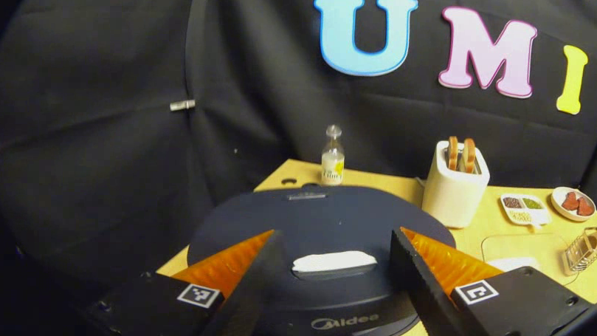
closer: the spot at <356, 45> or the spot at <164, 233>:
The spot at <356, 45>
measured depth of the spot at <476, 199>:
39.2 cm
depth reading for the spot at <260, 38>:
67.9 cm
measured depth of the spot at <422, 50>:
53.6 cm
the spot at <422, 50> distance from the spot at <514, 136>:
46.7 cm
